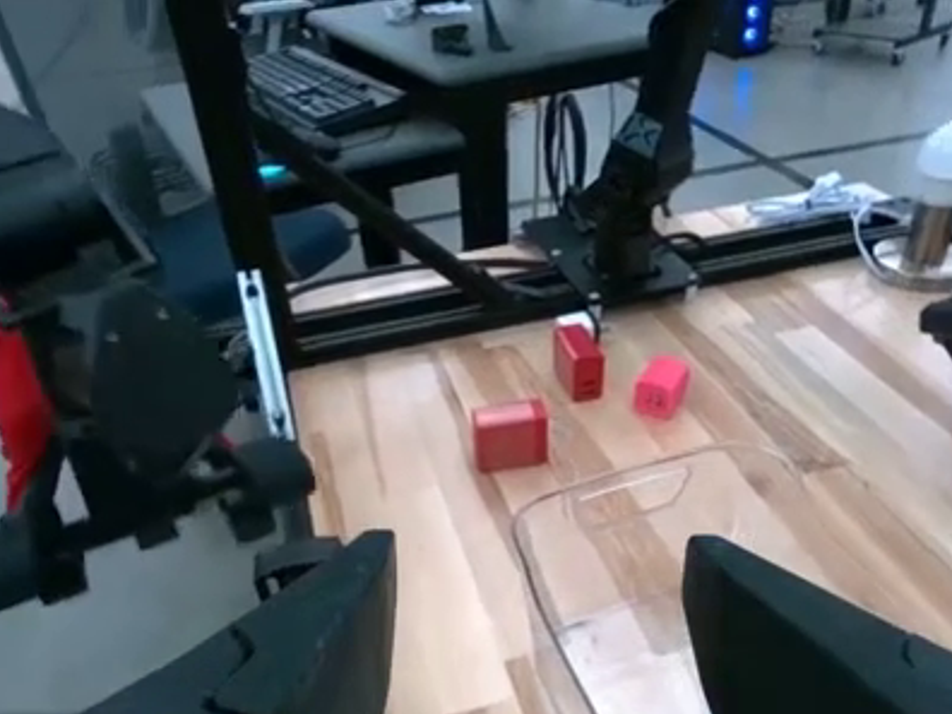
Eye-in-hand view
Would a 2.3cm slot accommodate the block @ column 508, row 424 widthwise? Yes or no? Answer: no
How far into the scene is the block @ column 508, row 424, counting from the camera (cm)? Answer: 59.6cm
